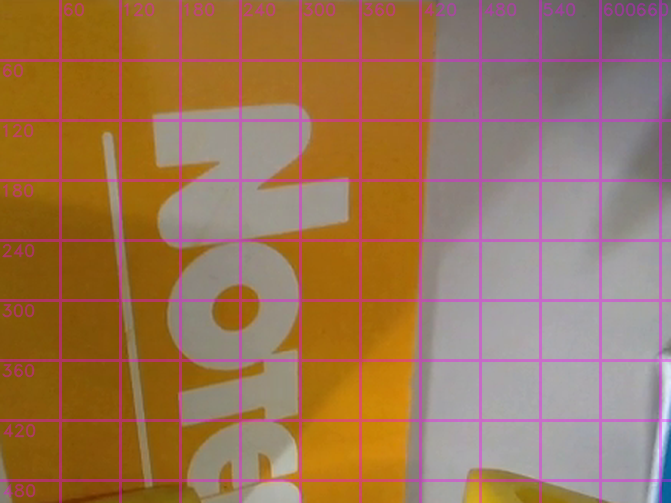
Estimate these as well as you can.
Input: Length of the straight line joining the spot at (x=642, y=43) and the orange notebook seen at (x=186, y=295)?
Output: around 0.082 meters
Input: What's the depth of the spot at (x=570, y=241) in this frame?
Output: around 0.106 meters
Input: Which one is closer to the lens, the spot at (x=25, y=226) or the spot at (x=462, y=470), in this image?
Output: the spot at (x=25, y=226)
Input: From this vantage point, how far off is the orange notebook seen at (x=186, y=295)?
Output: around 0.077 meters
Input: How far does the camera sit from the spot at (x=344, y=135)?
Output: around 0.080 meters
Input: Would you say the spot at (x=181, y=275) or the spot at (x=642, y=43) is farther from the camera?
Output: the spot at (x=642, y=43)
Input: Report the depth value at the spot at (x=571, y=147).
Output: around 0.100 meters
